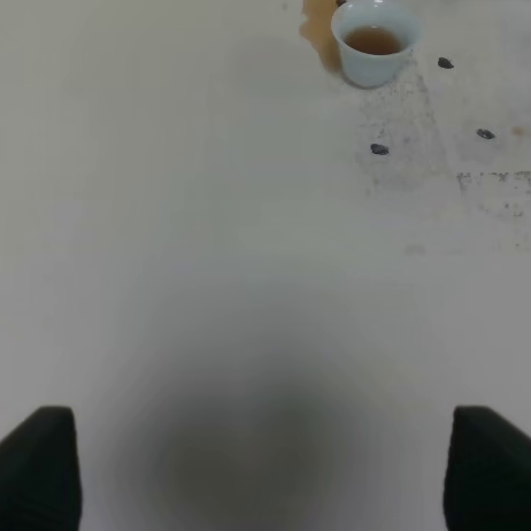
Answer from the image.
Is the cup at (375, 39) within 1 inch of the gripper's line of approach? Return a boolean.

false

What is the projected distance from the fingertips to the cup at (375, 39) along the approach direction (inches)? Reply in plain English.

The approach-axis offset between the TCP and the cup at (375, 39) is 15.3 inches.

